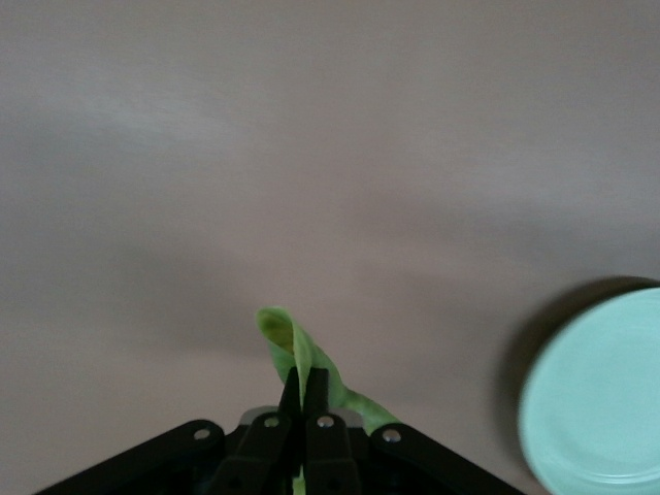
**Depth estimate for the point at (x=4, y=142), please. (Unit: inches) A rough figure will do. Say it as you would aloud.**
eleven inches

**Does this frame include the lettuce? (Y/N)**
Y

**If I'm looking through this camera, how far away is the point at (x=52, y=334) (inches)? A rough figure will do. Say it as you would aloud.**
twelve inches

